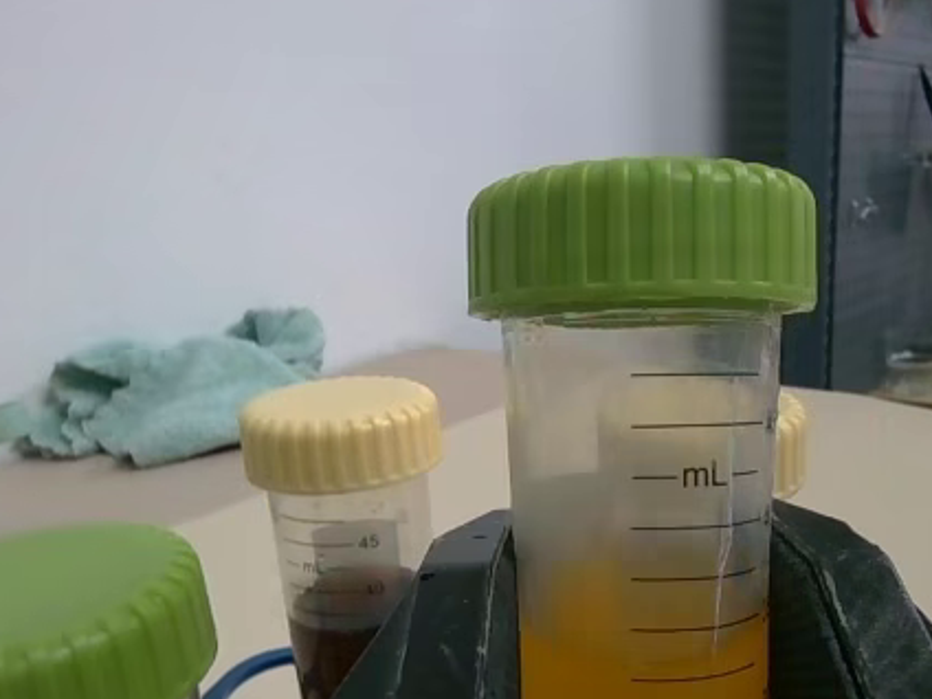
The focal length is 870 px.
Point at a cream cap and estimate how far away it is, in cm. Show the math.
Pixel: (335, 434)
Edge pixels: (242, 445), (438, 424)
Size in pixels = √((438 - 242)² + (445 - 424)²) = 197 px
Physical size ≈ 3.3 cm
Depth = focal length · physical size / size in pixels = 870 · 3.3 / 197 = 14.6 cm
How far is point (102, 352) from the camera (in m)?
0.537
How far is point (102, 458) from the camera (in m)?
0.524
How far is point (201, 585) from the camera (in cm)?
10.0
